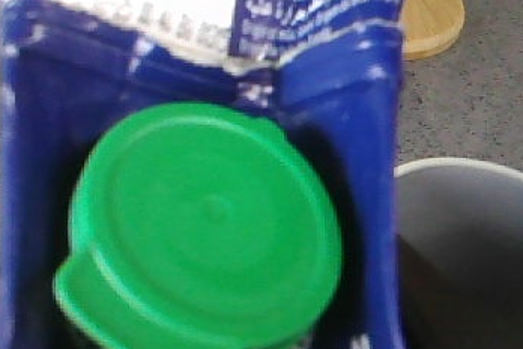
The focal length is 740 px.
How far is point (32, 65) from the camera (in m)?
0.083
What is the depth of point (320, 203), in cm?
8.8
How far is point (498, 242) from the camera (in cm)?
24.5
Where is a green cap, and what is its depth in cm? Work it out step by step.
Position in the image: (200, 268)
Edges: (87, 162), (312, 325)
Size in the image = √((312 − 87)² + (325 − 162)²) = 278 px
Physical size ≈ 3.0 cm
Depth = focal length × physical size / size in the image = 740 × 3.0 / 278 = 8.0 cm
